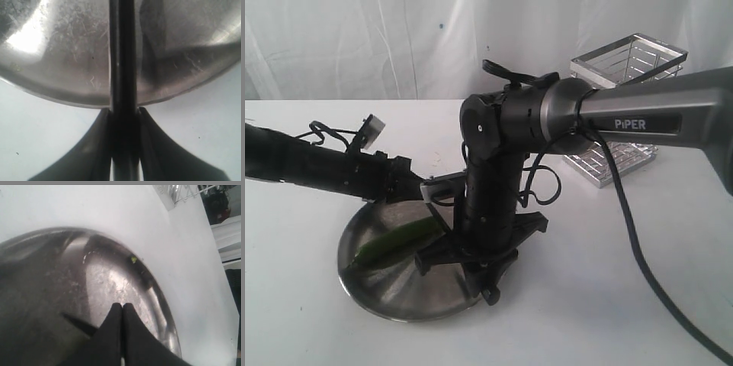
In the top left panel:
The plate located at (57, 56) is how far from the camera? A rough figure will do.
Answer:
Approx. 0.15 metres
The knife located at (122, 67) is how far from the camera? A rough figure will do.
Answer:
Approx. 0.10 metres
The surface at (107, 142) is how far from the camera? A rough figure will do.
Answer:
Approx. 0.08 metres
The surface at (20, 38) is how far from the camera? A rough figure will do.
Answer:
Approx. 0.14 metres
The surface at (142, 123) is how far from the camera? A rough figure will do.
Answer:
Approx. 0.09 metres
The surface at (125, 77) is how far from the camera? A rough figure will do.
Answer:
Approx. 0.10 metres
